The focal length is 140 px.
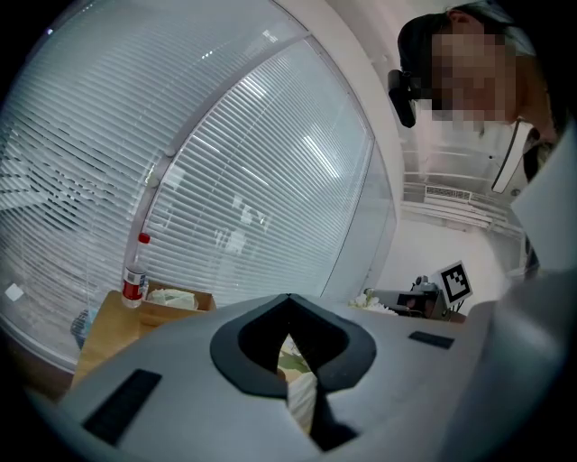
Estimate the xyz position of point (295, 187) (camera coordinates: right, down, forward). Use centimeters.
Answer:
(3.0, -19.5, 60.9)

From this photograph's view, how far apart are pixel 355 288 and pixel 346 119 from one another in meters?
1.640

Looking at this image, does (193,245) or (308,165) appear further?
(308,165)

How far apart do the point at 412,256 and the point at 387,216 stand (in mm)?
1272

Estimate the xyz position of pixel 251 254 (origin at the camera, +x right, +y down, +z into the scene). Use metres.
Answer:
(-0.150, 0.100, 0.541)

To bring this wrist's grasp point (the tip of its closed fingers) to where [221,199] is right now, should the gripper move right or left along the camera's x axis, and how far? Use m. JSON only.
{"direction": "left", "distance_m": 0.236}

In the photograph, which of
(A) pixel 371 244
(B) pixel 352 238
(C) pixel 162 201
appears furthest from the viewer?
(A) pixel 371 244

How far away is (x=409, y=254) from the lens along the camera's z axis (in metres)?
2.114

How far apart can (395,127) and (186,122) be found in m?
2.731

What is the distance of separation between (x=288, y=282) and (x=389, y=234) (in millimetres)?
2189

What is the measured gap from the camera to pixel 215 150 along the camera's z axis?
0.376m

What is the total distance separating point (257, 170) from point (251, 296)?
541mm

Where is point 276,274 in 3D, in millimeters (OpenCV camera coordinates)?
(-60, 220, 641)

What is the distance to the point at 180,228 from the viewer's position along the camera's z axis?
36.3 cm

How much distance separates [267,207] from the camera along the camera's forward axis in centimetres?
54.4

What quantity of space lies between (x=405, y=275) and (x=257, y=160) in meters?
2.986

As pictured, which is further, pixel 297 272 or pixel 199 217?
pixel 297 272

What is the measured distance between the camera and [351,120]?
78.6 centimetres

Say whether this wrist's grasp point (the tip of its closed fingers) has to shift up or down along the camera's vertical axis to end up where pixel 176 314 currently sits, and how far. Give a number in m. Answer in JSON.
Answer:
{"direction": "down", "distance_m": 0.180}

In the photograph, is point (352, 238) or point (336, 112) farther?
point (352, 238)

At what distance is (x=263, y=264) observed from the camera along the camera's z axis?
0.586 metres

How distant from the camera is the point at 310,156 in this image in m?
0.627

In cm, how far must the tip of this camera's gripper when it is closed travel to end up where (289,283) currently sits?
65.3

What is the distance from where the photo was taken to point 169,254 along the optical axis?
0.349 metres

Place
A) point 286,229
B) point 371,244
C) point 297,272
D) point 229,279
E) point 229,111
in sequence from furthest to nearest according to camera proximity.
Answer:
point 371,244 → point 297,272 → point 286,229 → point 229,279 → point 229,111

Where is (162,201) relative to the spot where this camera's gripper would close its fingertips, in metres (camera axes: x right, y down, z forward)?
(-0.381, -0.136, 0.204)

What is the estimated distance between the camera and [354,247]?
3.722 feet
